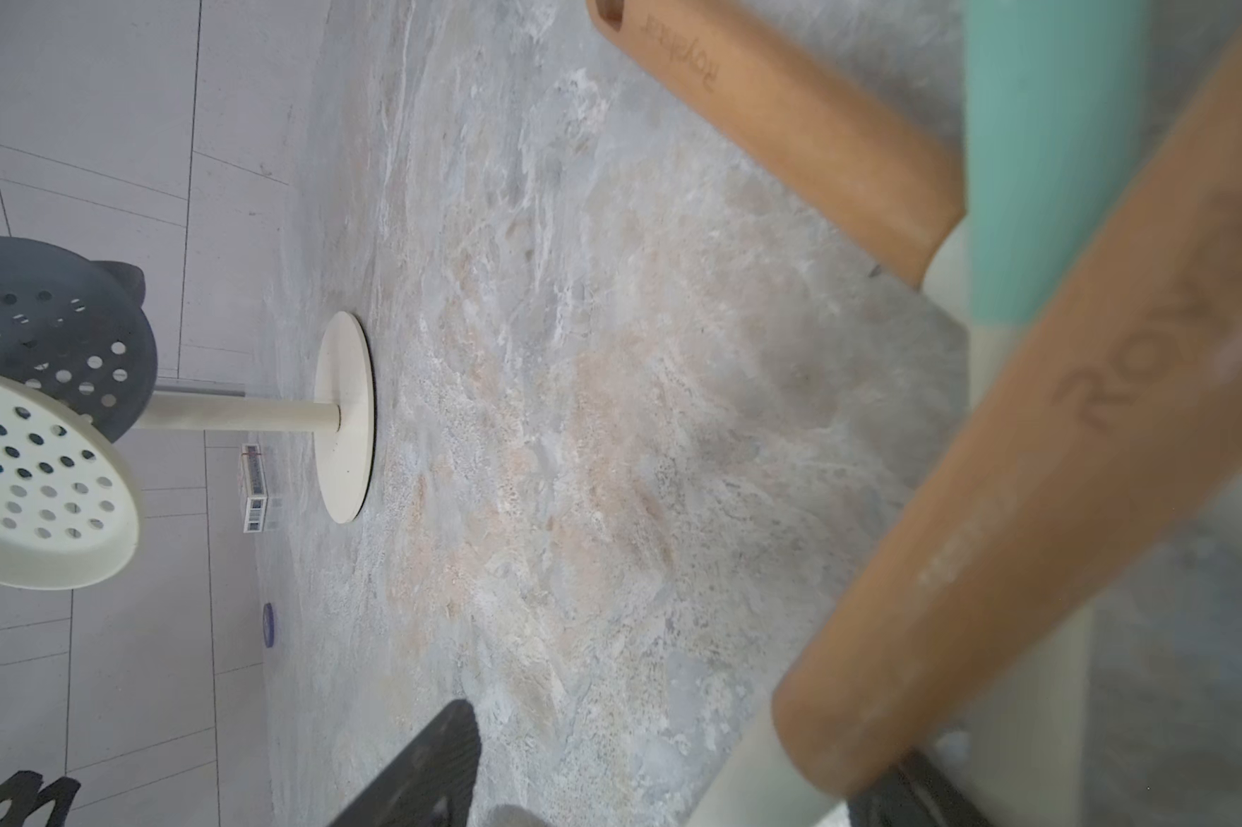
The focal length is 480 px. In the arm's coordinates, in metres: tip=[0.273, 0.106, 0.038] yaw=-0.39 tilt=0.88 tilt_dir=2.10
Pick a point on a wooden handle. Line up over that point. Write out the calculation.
Wooden handle: at (868, 168)
Spot straight below the gripper: (742, 674)
Offset right in the picture ≈ 0.036 m
Offset up in the picture ≈ 0.096 m
Picture right, in the arm's axes = (cos(yaw), sin(yaw)) = (cos(-0.39), sin(-0.39)) = (0.925, -0.380)
Picture up, in the arm's axes = (-sin(yaw), cos(yaw)) = (0.380, 0.925)
Move = offset right * picture right + offset up * picture up = 0.036 * (0.925, -0.380) + 0.096 * (0.380, 0.925) = (0.070, 0.075) m
Target = tip + move = (0.273, 0.106) + (0.070, 0.075) = (0.343, 0.181) m
Distance to move = sqrt(0.070^2 + 0.075^2) = 0.103 m
Lined up before moving (within 0.02 m)? 0.103 >= 0.02, so no
